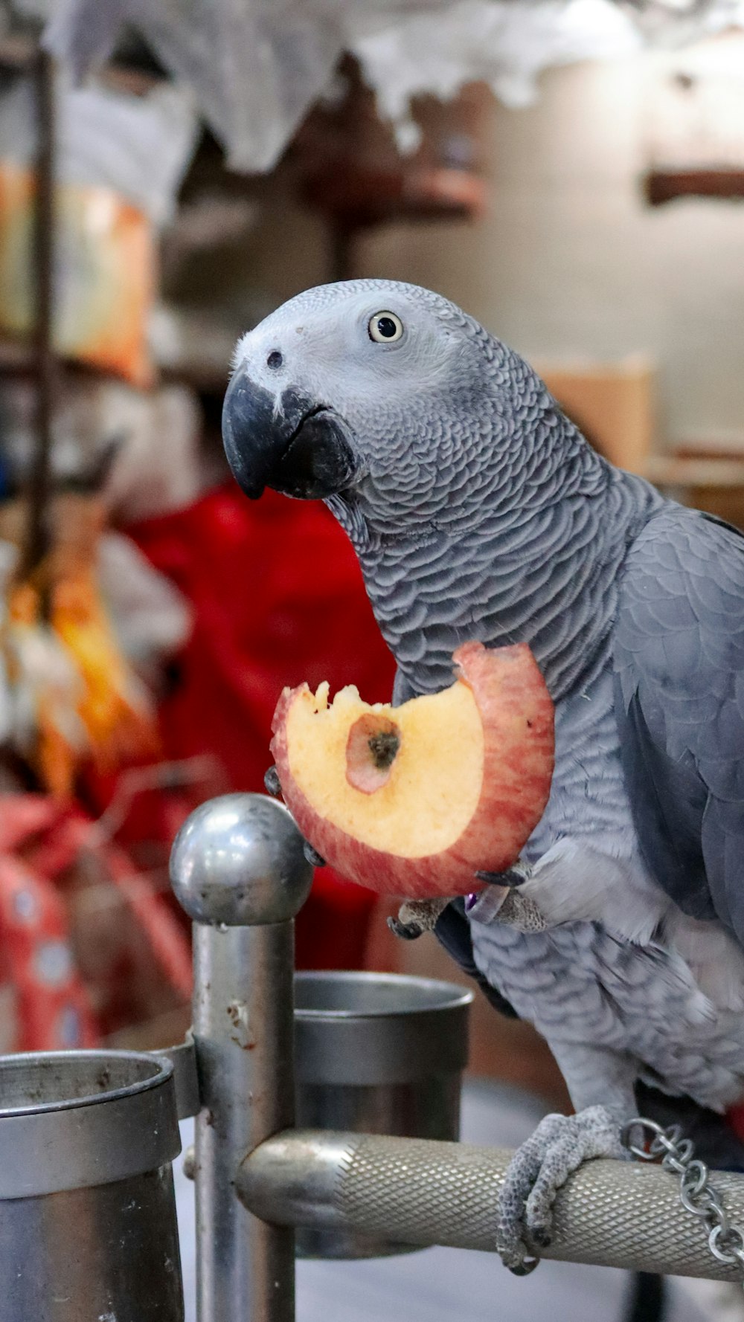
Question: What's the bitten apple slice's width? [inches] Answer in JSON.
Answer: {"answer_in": 3}

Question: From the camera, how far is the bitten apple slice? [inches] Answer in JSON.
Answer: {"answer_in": 20}

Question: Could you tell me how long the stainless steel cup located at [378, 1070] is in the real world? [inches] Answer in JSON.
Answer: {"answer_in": 3}

